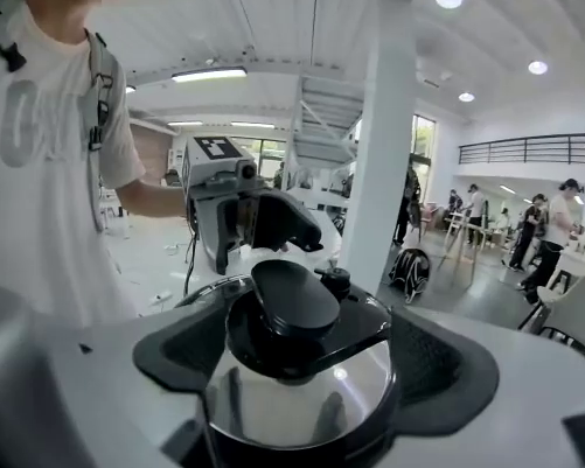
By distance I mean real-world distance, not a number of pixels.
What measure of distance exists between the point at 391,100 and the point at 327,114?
38.76 inches

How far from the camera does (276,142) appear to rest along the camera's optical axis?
5.10m

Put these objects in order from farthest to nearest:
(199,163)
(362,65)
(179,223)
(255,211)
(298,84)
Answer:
1. (179,223)
2. (362,65)
3. (298,84)
4. (255,211)
5. (199,163)

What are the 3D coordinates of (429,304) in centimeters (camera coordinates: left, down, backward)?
(-127.6, 68.9, -134.1)

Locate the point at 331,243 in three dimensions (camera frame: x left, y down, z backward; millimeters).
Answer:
(-349, 87, -1576)

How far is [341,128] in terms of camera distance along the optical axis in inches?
73.75

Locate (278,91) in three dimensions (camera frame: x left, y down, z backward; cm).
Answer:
(33.5, -287.8, -295.2)

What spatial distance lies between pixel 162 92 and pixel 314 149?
4377 millimetres

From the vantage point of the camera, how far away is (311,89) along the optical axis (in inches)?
42.76

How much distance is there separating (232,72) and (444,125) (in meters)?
6.94

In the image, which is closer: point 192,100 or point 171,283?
point 171,283

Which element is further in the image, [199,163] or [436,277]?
[436,277]

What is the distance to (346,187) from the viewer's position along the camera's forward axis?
5476 mm

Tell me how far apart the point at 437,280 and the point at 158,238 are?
407.2cm

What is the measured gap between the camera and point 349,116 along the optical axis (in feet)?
4.77

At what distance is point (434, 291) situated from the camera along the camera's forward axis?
60.13 inches

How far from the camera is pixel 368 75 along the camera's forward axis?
79.2cm

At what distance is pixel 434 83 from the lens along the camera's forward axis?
10.571ft

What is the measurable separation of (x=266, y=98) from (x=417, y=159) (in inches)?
208.92

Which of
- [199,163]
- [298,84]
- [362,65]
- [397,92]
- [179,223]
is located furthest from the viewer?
[179,223]

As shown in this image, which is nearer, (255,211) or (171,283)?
(255,211)

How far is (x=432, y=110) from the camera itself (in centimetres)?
405.9

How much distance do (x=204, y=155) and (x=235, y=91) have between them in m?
4.29
